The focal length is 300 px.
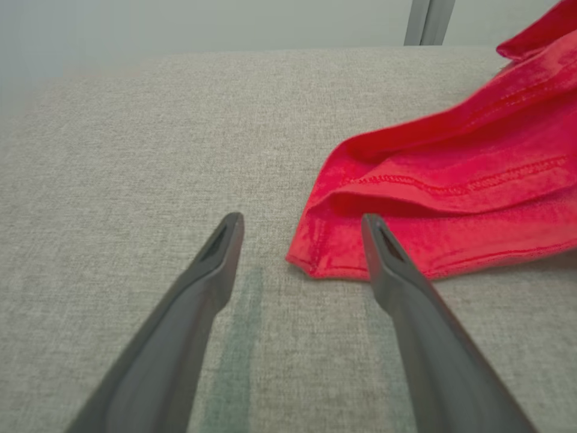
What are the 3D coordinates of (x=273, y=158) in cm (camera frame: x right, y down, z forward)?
(-0.8, -3.4, 16.8)

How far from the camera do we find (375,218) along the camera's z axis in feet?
0.32

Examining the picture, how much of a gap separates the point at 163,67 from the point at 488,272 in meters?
0.29

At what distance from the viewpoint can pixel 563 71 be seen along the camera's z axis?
117 millimetres

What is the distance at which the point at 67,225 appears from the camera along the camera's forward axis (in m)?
0.15

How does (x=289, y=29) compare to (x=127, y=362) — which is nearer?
(x=127, y=362)

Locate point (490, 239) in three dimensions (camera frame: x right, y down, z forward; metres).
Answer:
(0.083, 0.009, 0.117)

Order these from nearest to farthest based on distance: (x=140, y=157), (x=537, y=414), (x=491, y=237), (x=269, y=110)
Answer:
1. (x=537, y=414)
2. (x=491, y=237)
3. (x=140, y=157)
4. (x=269, y=110)

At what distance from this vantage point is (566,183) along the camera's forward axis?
0.12 metres

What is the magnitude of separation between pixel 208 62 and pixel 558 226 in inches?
10.94

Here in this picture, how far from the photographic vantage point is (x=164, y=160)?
17.5 centimetres

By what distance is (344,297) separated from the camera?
0.12 m

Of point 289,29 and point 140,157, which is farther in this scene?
point 289,29

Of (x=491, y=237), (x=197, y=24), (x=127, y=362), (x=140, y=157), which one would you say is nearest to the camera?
(x=127, y=362)

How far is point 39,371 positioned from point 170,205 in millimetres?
84

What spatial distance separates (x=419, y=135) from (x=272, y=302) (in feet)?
0.32

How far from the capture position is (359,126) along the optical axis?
18.1cm

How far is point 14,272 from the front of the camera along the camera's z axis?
0.445 ft

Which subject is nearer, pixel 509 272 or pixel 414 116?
pixel 509 272

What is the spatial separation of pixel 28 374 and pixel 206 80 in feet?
0.71

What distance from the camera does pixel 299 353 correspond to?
0.348ft

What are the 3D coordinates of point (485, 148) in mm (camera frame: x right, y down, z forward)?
(94, -32, 135)
